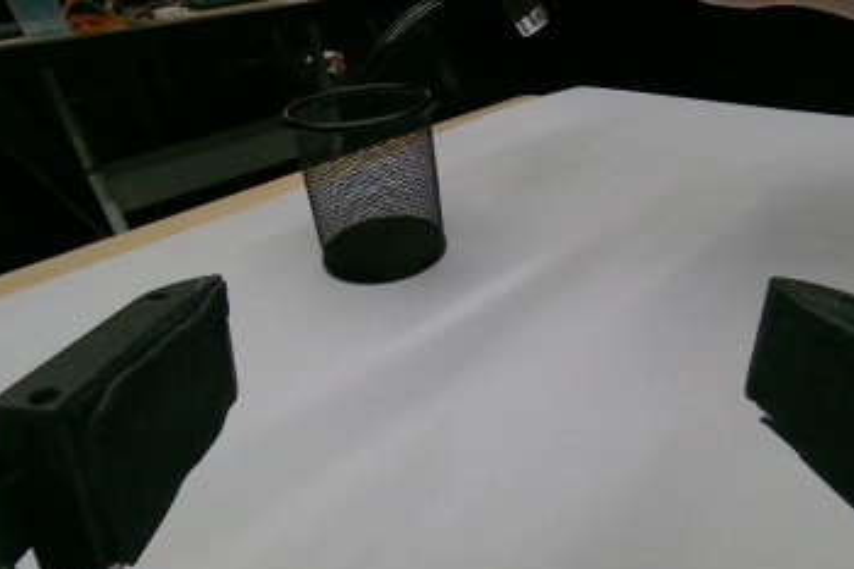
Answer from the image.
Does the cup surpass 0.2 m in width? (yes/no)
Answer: no
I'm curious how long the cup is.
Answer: 0.120 m
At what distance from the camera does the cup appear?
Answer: 0.295 m
